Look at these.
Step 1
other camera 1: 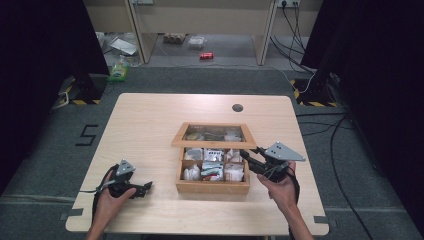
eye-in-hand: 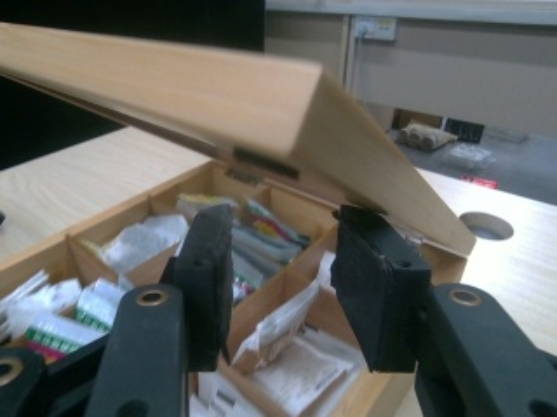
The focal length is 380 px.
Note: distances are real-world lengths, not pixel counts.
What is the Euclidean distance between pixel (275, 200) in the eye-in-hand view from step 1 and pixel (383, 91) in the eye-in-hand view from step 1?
approx. 143.5 centimetres

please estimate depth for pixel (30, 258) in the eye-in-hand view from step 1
approx. 23.7 centimetres

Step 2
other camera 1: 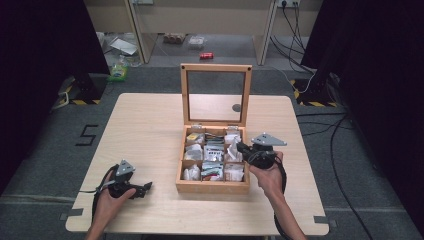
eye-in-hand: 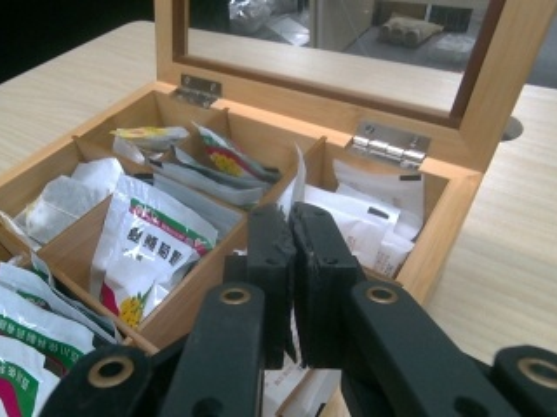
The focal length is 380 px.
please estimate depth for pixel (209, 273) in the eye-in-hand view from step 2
approx. 15.8 centimetres

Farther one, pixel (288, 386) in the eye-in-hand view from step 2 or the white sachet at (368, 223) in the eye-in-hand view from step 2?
the white sachet at (368, 223) in the eye-in-hand view from step 2

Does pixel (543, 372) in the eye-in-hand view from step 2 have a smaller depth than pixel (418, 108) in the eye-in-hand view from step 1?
yes

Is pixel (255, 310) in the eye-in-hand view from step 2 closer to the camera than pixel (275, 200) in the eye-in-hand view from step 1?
yes

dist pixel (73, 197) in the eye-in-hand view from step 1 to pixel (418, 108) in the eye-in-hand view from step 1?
approx. 143.3 centimetres

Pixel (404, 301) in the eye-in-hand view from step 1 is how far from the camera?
approx. 7.4 centimetres

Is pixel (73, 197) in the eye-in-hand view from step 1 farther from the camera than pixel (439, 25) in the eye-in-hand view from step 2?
no

